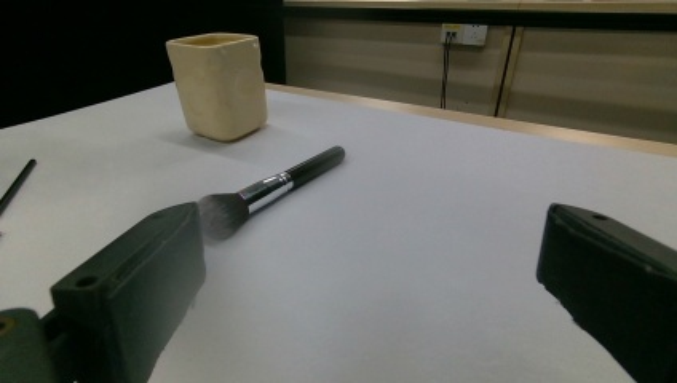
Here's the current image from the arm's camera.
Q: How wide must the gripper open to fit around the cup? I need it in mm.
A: 95 millimetres
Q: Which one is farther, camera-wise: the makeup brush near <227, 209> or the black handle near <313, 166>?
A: the black handle
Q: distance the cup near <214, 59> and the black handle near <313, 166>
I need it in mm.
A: 156 millimetres
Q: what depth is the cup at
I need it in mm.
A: 356 millimetres
